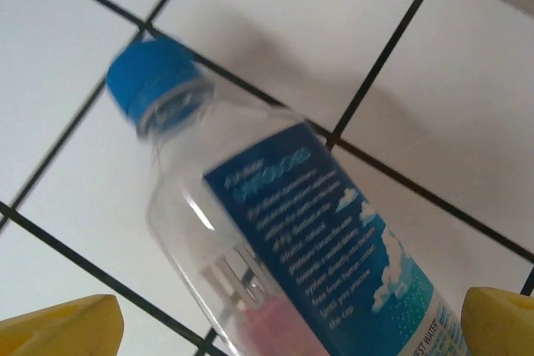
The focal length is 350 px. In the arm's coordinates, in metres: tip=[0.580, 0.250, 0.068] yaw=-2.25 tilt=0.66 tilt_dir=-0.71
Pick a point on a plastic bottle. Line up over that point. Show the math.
Plastic bottle: at (290, 248)
Spot straight below the gripper: (288, 309)
Offset right in the image ≈ 0.000 m
Offset up in the image ≈ 0.016 m
Image right, in the arm's axes = (cos(yaw), sin(yaw)) = (cos(-2.25), sin(-2.25)) = (-0.628, -0.778)
Image up, in the arm's axes = (-sin(yaw), cos(yaw)) = (0.778, -0.628)
Move = offset right × image right + offset up × image up = 0.000 × (-0.628, -0.778) + 0.016 × (0.778, -0.628) = (0.012, -0.010) m
New position = tip + move = (0.580, 0.250) + (0.012, -0.010) = (0.592, 0.240) m
Length of the move = √(0.012² + (-0.010)²) = 0.016 m
Already lined up (within 0.02 m)? 0.016 < 0.02, so yes
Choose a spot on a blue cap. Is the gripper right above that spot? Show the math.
Blue cap: at (154, 75)
Spot straight below the gripper: (288, 309)
Offset right in the image ≈ -0.044 m
Offset up in the image ≈ 0.074 m
Image right, in the arm's axes = (cos(yaw), sin(yaw)) = (cos(-2.25), sin(-2.25)) = (-0.628, -0.778)
Image up, in the arm's axes = (-sin(yaw), cos(yaw)) = (0.778, -0.628)
Move = offset right × image right + offset up × image up = -0.044 × (-0.628, -0.778) + 0.074 × (0.778, -0.628) = (0.085, -0.012) m
New position = tip + move = (0.580, 0.250) + (0.085, -0.012) = (0.665, 0.238) m
Length of the move = √(0.085² + (-0.012)²) = 0.086 m
Lined up (within 0.02 m)? 0.086 ≥ 0.02, so no
